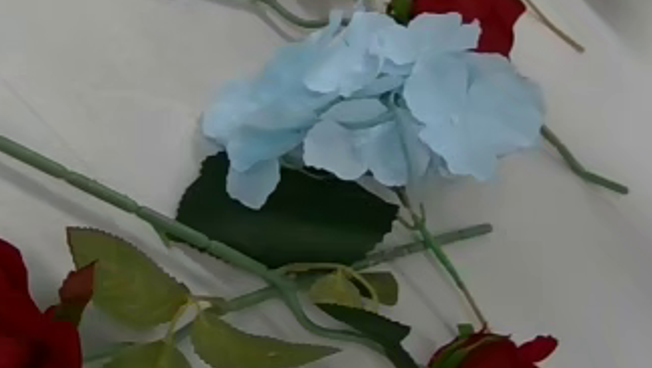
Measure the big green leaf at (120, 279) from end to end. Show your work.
Actual size ~ 5.1 cm
Opposite edges: (69, 238), (170, 319)
Size in pixels = sqrt((170 - 69)**2 + (319 - 238)**2) = 129 px
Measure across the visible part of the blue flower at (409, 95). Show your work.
Actual size ~ 15.1 cm
Opposite edges: (202, 123), (526, 80)
Size in pixels = sqrt((526 - 202)**2 + (123 - 80)**2) = 327 px
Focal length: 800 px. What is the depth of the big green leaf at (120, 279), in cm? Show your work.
Depth = focal length * actual size / size in pixels = 800 * 5.1 / 129 = 31.6 cm
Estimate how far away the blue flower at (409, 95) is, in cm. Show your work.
Depth = focal length * actual size / size in pixels = 800 * 15.1 / 327 = 36.9 cm
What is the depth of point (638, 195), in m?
0.555
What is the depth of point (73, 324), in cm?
25.8
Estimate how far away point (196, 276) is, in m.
0.348
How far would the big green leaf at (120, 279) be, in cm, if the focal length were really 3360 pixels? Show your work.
Depth = focal length * actual size / size in pixels = 3360 * 5.1 / 129 = 132.8 cm
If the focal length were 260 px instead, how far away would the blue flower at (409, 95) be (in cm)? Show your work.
Depth = focal length * actual size / size in pixels = 260 * 15.1 / 327 = 12.0 cm
